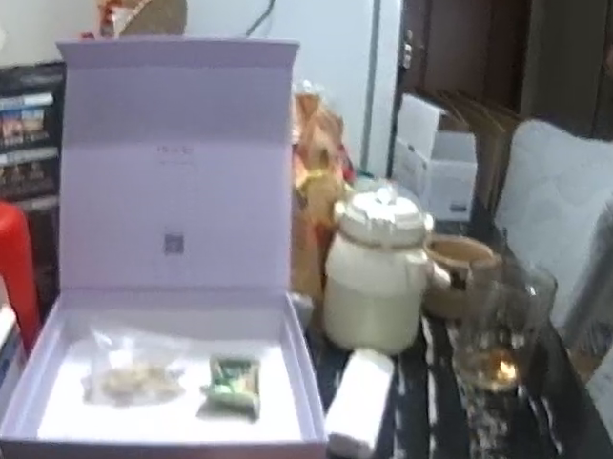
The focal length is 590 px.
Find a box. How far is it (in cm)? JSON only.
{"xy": [178, 145], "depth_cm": 54.5}
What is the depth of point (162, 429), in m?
0.460
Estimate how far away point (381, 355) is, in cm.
54.6
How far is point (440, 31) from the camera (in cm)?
355.9
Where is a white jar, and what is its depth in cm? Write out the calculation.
Pixel: (379, 269)
Opposite edges: (327, 260), (427, 276)
Span in pixels = sqrt((427 - 327)^2 + (276 - 260)^2) = 101 px
Physical span: about 9.6 cm
Depth = focal length * physical span / span in pixels = 590 * 9.6 / 101 = 56.1 cm
